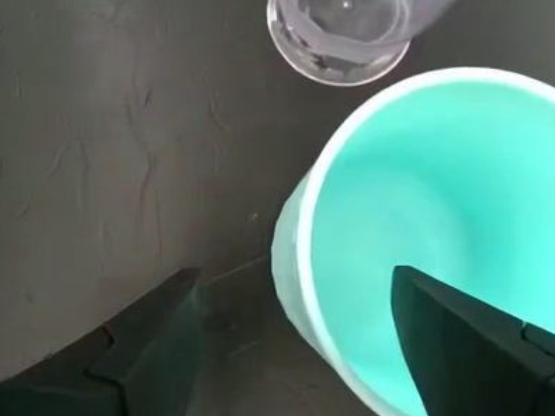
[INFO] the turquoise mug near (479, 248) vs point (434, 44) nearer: turquoise mug near (479, 248)
